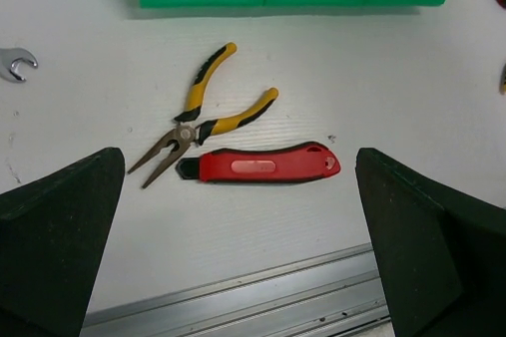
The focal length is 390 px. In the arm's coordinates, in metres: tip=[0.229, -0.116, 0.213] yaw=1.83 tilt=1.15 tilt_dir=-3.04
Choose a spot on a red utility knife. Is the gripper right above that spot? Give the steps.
Red utility knife: at (303, 163)
Spot straight below the gripper: (166, 186)
Offset right in the image ≈ 0.126 m
Offset up in the image ≈ 0.023 m
Image right, in the arm's axes = (cos(yaw), sin(yaw)) = (cos(1.83), sin(1.83)) = (-0.256, 0.967)
Image up, in the arm's axes = (-sin(yaw), cos(yaw)) = (-0.967, -0.256)
Move = offset right · image right + offset up · image up = 0.126 · (-0.256, 0.967) + 0.023 · (-0.967, -0.256) = (-0.054, 0.116) m
New position = tip + move = (0.229, -0.116) + (-0.054, 0.116) = (0.175, 0.000) m
Distance to move = √((-0.054)² + 0.116²) = 0.128 m
Lined up (within 0.02 m)? 0.128 ≥ 0.02, so no
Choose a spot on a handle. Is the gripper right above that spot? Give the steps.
Handle: at (197, 92)
Spot straight below the gripper: (166, 186)
Offset right in the image ≈ 0.022 m
Offset up in the image ≈ 0.086 m
Image right, in the arm's axes = (cos(yaw), sin(yaw)) = (cos(1.83), sin(1.83)) = (-0.256, 0.967)
Image up, in the arm's axes = (-sin(yaw), cos(yaw)) = (-0.967, -0.256)
Move = offset right · image right + offset up · image up = 0.022 · (-0.256, 0.967) + 0.086 · (-0.967, -0.256) = (-0.089, -0.001) m
New position = tip + move = (0.229, -0.116) + (-0.089, -0.001) = (0.140, -0.117) m
Distance to move = √((-0.089)² + (-0.001)²) = 0.089 m
Lined up (within 0.02 m)? 0.089 ≥ 0.02, so no
